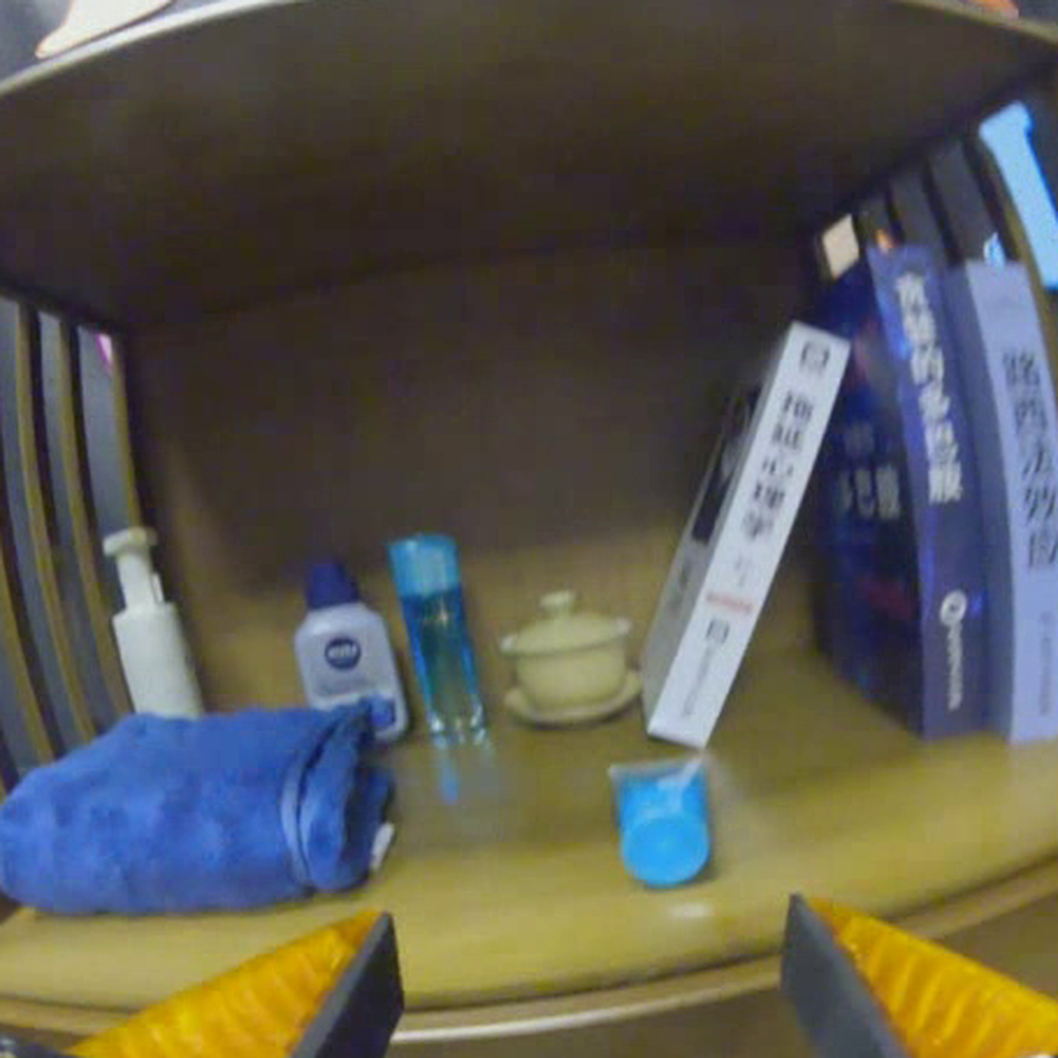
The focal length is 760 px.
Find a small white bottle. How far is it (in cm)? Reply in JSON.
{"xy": [346, 648], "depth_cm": 45.7}
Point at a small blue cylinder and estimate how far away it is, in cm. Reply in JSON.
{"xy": [667, 820], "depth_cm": 25.0}
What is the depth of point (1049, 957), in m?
0.224
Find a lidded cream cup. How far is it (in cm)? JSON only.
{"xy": [569, 657], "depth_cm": 43.6}
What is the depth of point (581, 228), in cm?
44.9
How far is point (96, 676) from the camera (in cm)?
38.5
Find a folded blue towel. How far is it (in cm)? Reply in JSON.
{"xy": [182, 810], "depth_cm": 25.3}
